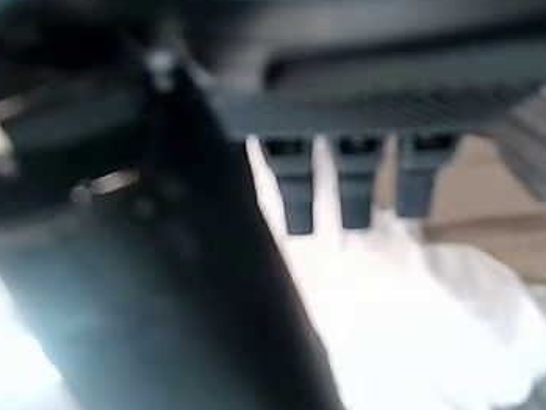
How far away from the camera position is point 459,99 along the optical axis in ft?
0.231

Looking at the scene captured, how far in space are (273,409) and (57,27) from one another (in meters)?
0.064

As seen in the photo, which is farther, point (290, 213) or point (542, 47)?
point (290, 213)

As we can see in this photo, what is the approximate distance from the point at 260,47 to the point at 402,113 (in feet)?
0.093

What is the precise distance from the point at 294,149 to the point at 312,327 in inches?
2.54

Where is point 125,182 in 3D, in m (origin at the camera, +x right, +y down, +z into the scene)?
(-0.019, -0.003, 0.066)

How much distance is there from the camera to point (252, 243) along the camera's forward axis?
0.077 m

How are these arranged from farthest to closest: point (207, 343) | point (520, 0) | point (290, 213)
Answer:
point (290, 213)
point (207, 343)
point (520, 0)

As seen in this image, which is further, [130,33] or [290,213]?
[290,213]

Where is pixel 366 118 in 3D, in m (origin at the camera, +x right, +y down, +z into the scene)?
(0.016, -0.015, 0.079)

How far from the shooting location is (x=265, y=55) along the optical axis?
0.061 metres

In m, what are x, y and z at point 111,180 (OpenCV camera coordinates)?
(-0.020, -0.003, 0.066)

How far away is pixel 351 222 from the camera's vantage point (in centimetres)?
17.5

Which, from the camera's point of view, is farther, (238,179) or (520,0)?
(238,179)

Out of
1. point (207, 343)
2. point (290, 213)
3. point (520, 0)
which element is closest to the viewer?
point (520, 0)

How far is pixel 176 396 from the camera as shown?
78 mm

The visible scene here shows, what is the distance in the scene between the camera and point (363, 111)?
0.077m

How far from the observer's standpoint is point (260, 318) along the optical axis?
0.077m

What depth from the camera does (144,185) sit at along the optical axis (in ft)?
0.219

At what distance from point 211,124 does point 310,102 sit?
1.5 centimetres

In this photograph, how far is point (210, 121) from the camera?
0.240 feet

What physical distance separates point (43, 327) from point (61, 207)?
0.062 feet
